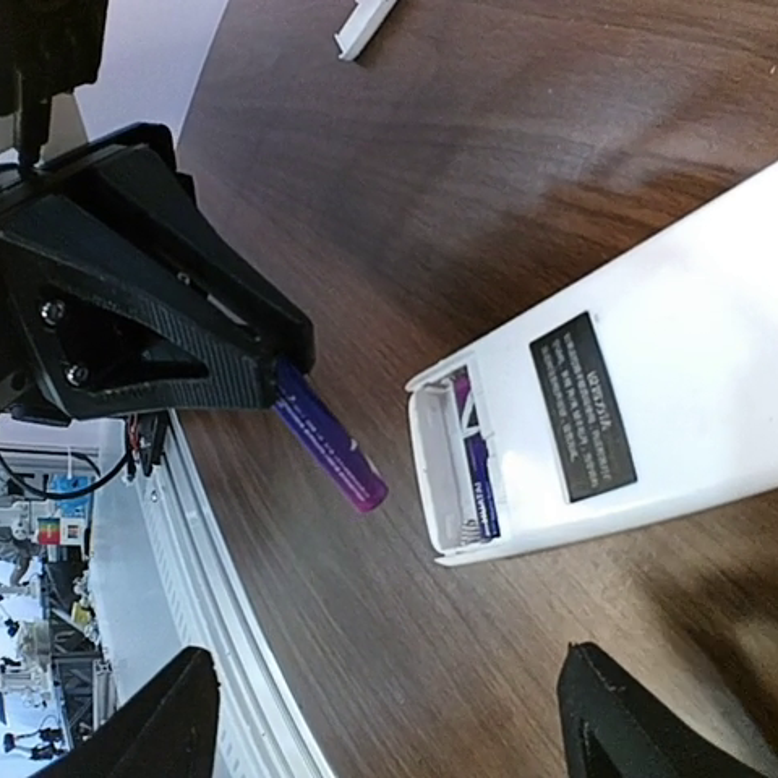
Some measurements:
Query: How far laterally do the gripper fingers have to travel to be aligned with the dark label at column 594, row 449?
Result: 4.1 centimeters to the right.
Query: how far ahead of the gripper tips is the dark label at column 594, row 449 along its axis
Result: 2.8 centimeters.
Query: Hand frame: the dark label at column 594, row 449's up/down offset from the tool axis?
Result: 3.3 centimeters up.
